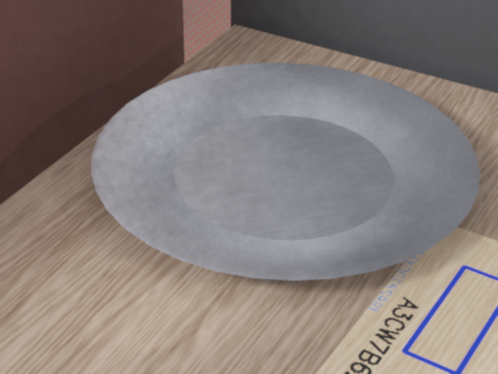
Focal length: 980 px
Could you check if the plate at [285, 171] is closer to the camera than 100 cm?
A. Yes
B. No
A
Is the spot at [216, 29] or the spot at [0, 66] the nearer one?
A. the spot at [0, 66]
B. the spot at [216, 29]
A
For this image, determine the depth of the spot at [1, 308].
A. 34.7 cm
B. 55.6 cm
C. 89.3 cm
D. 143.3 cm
B
